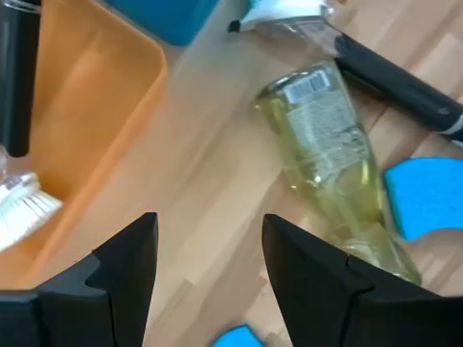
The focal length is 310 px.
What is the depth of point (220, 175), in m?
0.304
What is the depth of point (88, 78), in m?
0.305
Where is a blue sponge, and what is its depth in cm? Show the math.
Pixel: (440, 188)
Edge pixels: (437, 158), (445, 227)
Size in pixels = sqrt((445 - 437)**2 + (227 - 158)**2) = 69 px
Physical size ~ 6.1 cm
Depth = focal length * physical size / size in pixels = 310 * 6.1 / 69 = 27.4 cm
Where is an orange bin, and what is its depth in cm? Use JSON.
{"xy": [101, 73], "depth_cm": 30.3}
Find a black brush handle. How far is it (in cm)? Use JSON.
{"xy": [17, 28], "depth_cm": 22.8}
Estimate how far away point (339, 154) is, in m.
0.231
